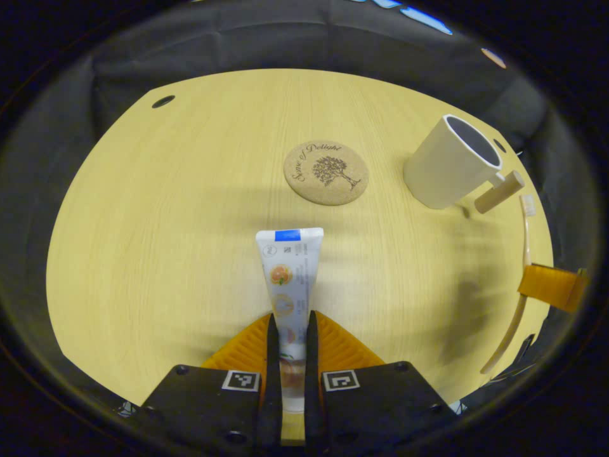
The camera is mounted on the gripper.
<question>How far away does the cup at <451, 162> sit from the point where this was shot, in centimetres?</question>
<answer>15</answer>
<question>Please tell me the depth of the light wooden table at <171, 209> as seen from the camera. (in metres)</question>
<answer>0.19</answer>
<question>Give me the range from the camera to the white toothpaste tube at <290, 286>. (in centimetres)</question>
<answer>11</answer>
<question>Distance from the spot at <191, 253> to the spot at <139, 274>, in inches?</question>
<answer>3</answer>
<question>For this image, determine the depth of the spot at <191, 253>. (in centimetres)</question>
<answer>18</answer>
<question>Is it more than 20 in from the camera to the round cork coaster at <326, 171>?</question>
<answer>nope</answer>
